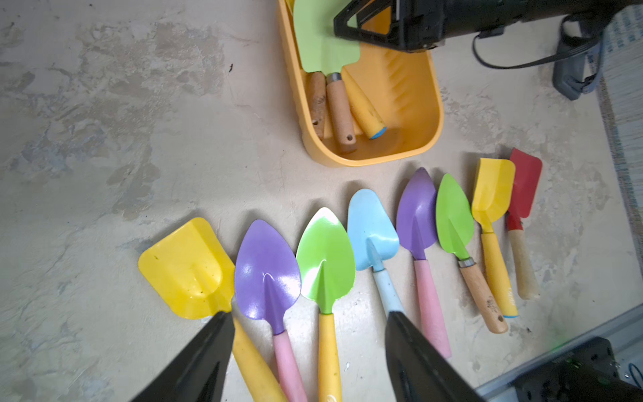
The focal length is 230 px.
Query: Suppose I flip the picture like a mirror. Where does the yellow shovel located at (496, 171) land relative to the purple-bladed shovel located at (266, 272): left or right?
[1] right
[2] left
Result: [2] left
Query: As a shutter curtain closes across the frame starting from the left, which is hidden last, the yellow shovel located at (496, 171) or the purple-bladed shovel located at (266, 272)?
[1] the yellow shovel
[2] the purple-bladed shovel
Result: [1] the yellow shovel
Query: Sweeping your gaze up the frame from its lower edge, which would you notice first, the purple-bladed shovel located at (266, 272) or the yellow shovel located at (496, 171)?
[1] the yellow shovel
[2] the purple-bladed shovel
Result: [2] the purple-bladed shovel
